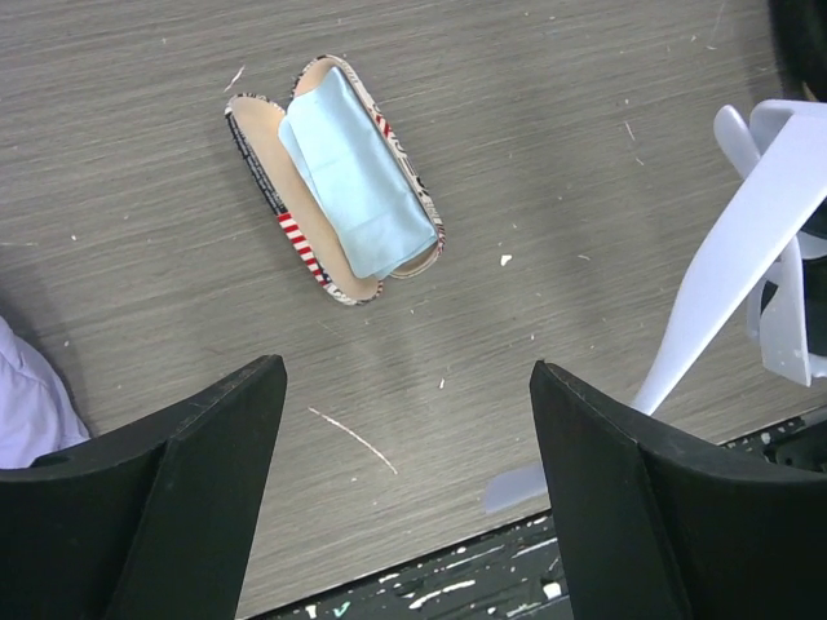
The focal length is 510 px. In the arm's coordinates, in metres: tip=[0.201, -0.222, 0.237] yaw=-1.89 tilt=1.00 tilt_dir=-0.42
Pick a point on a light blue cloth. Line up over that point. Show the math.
Light blue cloth: at (337, 149)
Going straight down, the gripper lands at: (358, 366)
Offset right in the picture ≈ -0.020 m
Offset up in the picture ≈ 0.152 m
Picture right, in the arm's axes = (cos(yaw), sin(yaw)) = (cos(-1.89), sin(-1.89)) = (-0.314, -0.949)
Picture up, in the arm's axes = (-sin(yaw), cos(yaw)) = (0.949, -0.314)
Move = offset right × picture right + offset up × picture up = -0.020 × (-0.314, -0.949) + 0.152 × (0.949, -0.314) = (0.151, -0.029) m
Target = tip + move = (0.201, -0.222) + (0.151, -0.029) = (0.352, -0.251) m
Length of the move = √(0.151² + (-0.029)²) = 0.154 m
Lined up to begin with (within 0.02 m)? 0.154 ≥ 0.02, so no
